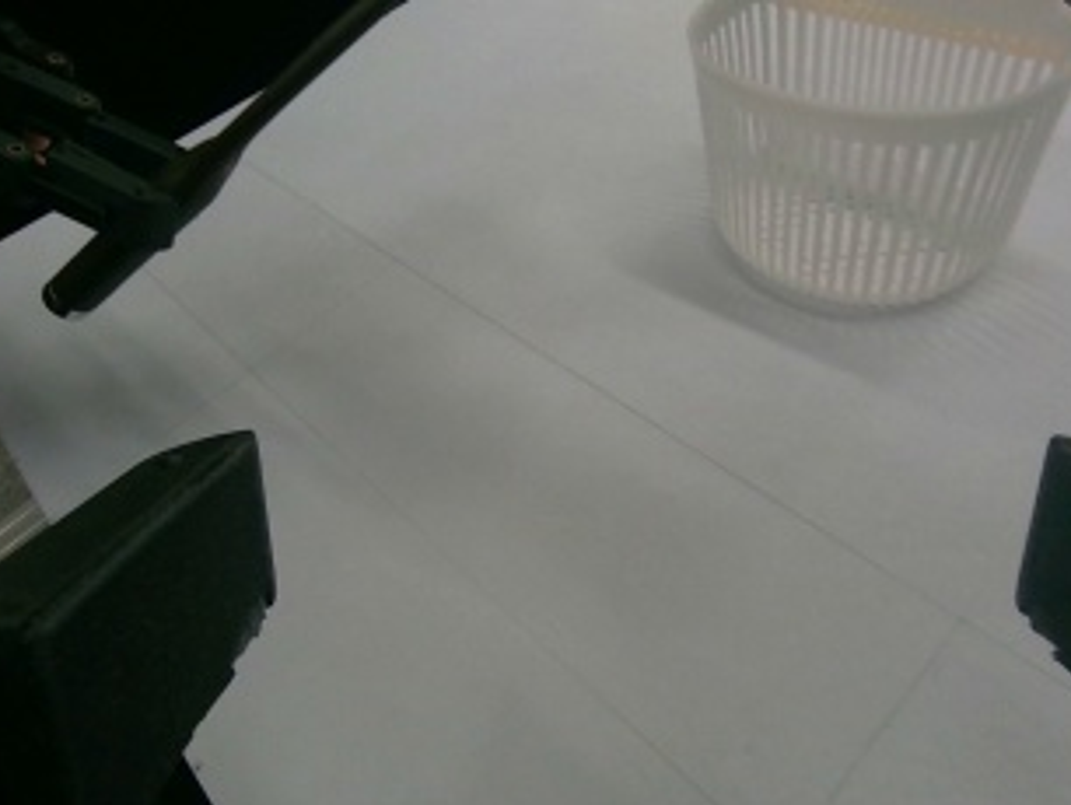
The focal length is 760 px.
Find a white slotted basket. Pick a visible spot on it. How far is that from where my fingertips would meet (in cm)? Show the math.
Where the fingertips would meet: pixel (632, 463), depth ≈ 11.2 cm
White slotted basket: pixel (817, 166), depth ≈ 26.7 cm
Forward = object depth − fingertip depth = 26.7 − 11.2 = 15.5 cm
Right of the fingertips ≈ 7.7 cm
Down from the fingertips ≈ -9.5 cm
Distance = √(forward² + right² + down²) = √(15.5² + 7.7² + (-9.5)²) = 19.7 cm
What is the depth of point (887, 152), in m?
0.250
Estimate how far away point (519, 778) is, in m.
0.231
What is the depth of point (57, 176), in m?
0.243
